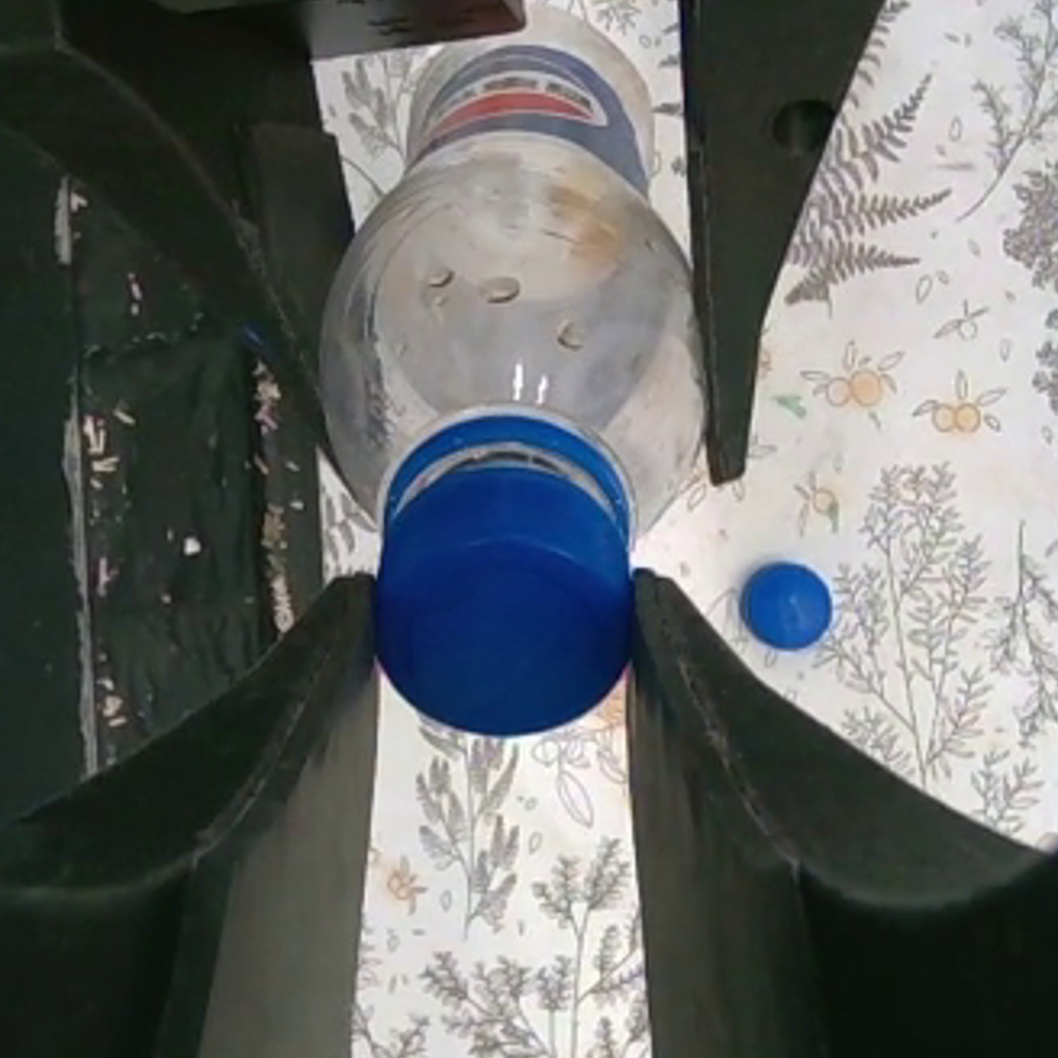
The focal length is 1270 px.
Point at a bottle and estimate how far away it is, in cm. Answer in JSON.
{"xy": [508, 366], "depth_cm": 16.7}
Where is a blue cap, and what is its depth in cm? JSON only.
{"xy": [788, 608], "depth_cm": 43.2}
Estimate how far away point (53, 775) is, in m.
0.451
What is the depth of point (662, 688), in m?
0.107
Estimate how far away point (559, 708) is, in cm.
14.5
